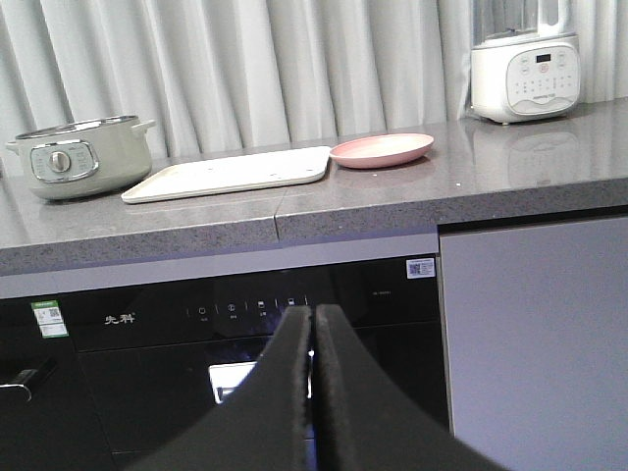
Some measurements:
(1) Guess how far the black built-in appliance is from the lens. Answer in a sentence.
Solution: It's about 0.819 meters away.
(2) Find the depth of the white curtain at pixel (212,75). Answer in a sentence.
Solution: I'd say 1.252 meters.
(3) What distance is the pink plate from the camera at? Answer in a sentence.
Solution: It's 0.981 meters away.
